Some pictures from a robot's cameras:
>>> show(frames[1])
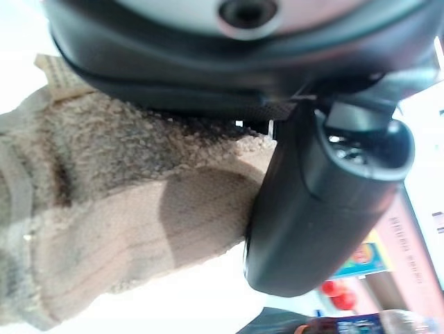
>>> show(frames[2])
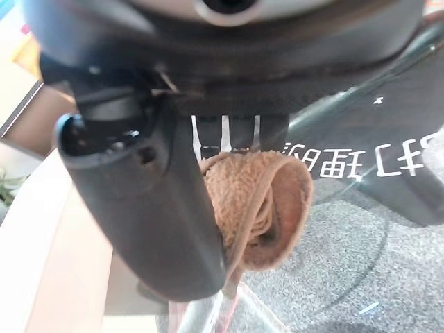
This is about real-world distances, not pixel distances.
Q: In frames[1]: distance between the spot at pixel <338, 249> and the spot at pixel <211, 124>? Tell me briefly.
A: ~2 in
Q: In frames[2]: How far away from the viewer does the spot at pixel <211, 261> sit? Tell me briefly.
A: Maybe 3 in.
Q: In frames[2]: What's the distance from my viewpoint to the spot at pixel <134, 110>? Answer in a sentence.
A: I'd estimate 2 in.
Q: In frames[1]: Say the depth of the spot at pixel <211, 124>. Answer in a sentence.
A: The spot at pixel <211, 124> sits about 3 in away.
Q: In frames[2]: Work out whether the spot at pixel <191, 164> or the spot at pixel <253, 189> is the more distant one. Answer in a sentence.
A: The spot at pixel <253, 189> is further away.
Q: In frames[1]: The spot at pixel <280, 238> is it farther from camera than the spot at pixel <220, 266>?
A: No
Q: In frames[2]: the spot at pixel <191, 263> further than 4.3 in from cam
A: No
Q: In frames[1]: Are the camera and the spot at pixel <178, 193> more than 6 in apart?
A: No
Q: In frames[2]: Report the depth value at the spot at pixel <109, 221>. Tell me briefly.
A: Around 2 in.
